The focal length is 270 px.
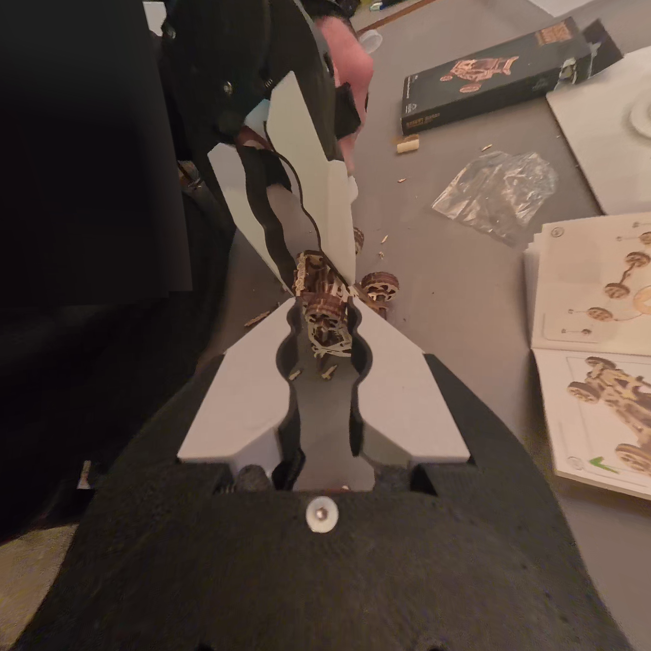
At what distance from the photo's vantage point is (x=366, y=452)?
74mm

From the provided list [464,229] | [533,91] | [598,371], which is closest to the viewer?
[598,371]

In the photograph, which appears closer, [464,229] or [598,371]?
[598,371]

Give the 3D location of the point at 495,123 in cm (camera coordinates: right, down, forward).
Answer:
(19.1, -22.7, 30.8)

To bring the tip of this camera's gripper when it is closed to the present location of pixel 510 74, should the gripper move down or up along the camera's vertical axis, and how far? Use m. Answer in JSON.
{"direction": "up", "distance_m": 0.255}

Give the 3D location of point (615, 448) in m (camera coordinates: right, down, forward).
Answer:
(0.150, 0.064, 0.141)

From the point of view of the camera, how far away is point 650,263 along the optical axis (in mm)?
164

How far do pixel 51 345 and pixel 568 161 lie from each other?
46.1cm

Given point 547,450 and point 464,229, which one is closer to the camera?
point 547,450

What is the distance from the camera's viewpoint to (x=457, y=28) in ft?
1.387

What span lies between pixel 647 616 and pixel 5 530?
0.421 m

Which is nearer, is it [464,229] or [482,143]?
[464,229]

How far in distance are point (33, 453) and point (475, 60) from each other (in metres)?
0.593

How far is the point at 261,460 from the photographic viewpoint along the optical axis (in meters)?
0.068

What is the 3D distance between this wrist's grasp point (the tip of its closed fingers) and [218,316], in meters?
0.219

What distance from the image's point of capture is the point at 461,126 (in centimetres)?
32.4

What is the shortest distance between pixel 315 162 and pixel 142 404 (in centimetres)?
27.1

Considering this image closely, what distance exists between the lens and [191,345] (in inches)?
11.81

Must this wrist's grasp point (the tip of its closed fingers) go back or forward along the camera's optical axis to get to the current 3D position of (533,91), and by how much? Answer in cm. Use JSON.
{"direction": "forward", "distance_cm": 14.1}

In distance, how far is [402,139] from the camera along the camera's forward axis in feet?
1.157

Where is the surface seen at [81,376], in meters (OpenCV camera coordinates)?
(-0.191, 0.040, 0.214)

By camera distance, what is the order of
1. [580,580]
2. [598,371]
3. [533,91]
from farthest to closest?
[533,91] → [598,371] → [580,580]

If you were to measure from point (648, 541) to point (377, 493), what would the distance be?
0.195 metres

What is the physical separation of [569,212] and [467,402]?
25.6cm

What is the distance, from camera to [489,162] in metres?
0.265

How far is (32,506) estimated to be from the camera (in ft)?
0.741

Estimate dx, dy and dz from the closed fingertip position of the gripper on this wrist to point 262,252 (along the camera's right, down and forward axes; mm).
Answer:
(-40, -30, 16)
